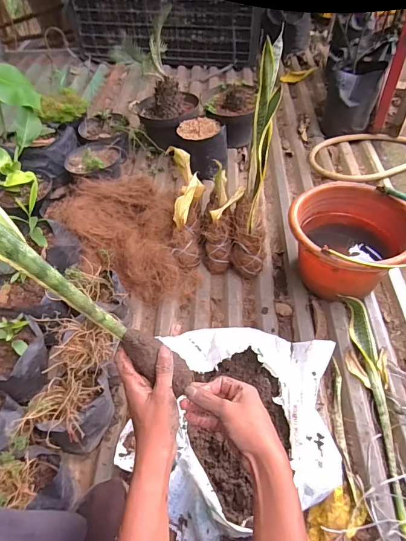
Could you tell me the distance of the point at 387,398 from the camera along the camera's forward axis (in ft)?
2.455

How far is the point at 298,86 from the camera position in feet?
5.379

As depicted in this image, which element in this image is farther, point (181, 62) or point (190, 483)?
point (181, 62)

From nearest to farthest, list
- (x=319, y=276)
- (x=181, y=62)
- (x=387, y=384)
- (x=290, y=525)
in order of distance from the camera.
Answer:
(x=290, y=525)
(x=387, y=384)
(x=319, y=276)
(x=181, y=62)

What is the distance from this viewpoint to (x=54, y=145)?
115.9 cm

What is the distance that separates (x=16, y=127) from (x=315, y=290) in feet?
2.951

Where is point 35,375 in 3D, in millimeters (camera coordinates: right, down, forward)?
(-334, 210, 747)

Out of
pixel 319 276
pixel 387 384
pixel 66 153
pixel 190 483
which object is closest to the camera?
pixel 190 483

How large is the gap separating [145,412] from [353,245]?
29.10 inches

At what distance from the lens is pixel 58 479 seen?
23.57 inches

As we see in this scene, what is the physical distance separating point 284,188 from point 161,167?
0.423 m

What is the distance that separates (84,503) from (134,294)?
0.459 meters

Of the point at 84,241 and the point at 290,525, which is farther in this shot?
the point at 84,241

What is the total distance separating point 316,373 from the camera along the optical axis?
73.4 centimetres

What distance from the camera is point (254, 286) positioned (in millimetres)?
969

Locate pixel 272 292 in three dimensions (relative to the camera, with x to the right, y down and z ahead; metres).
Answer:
(0.174, 0.055, 0.939)

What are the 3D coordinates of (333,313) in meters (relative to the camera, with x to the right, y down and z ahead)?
(0.312, 0.103, 0.891)

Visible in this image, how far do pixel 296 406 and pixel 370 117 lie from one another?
107.0 cm

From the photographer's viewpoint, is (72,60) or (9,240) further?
(72,60)

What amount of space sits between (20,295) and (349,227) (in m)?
0.807

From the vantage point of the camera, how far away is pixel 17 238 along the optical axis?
1.280 ft

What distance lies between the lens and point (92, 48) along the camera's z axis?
1.834 m

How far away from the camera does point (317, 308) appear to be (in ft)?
2.934
